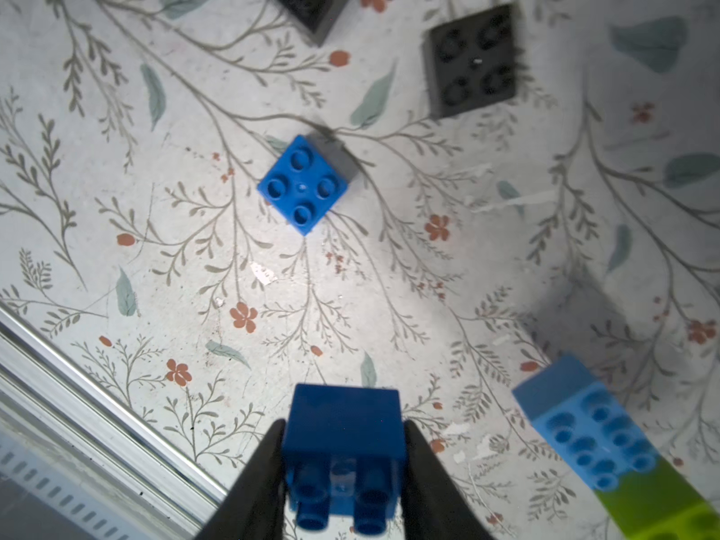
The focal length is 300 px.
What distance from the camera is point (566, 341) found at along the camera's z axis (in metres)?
0.185

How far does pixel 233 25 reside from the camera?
132 mm

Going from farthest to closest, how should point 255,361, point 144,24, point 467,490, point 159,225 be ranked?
point 467,490 > point 255,361 > point 159,225 > point 144,24

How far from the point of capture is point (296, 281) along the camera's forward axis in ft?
0.570

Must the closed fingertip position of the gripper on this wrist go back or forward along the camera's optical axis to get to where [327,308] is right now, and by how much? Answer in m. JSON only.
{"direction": "forward", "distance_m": 0.083}

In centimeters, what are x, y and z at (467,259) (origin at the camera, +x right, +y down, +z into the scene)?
(5.8, -0.6, 16.9)

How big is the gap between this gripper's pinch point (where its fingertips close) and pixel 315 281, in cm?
9.2

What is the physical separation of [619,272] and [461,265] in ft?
0.280

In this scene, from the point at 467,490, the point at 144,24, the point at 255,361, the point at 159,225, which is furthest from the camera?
the point at 467,490

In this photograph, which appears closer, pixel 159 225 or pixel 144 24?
pixel 144 24

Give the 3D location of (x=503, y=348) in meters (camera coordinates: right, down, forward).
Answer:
(0.086, 0.044, 0.187)

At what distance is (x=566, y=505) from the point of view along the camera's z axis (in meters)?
0.231

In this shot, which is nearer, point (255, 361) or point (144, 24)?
point (144, 24)

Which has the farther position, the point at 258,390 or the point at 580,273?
the point at 258,390

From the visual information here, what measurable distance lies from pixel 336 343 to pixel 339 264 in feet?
0.159

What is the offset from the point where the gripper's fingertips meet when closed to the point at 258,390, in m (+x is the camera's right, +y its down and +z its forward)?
(-0.064, 0.026, 0.104)

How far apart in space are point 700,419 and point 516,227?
17.7 cm

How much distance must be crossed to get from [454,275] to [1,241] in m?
0.263

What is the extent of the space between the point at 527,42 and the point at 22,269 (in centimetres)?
29.5

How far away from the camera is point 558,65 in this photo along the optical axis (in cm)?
13.8

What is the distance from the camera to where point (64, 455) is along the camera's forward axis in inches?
8.64

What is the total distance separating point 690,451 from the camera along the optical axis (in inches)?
8.35

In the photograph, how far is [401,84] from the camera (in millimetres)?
141

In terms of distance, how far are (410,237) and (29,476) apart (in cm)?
34.1

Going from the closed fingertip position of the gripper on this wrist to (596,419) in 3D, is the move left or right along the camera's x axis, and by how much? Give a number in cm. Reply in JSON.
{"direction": "right", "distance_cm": 9.8}

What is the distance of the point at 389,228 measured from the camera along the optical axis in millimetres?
163

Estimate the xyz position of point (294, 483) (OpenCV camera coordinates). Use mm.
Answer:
(-17, 50, 77)
